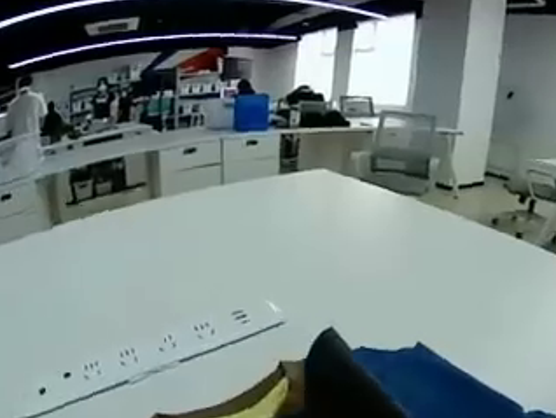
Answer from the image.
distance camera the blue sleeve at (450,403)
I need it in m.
The camera is 0.215 m from the blue sleeve at (450,403).
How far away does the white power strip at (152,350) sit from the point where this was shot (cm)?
I'd say 32.7 cm.
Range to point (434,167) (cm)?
Depth: 253.2 cm.
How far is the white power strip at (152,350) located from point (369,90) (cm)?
Looks like 551.3 cm.
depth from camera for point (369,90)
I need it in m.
5.294 m.
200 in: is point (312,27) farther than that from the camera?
yes
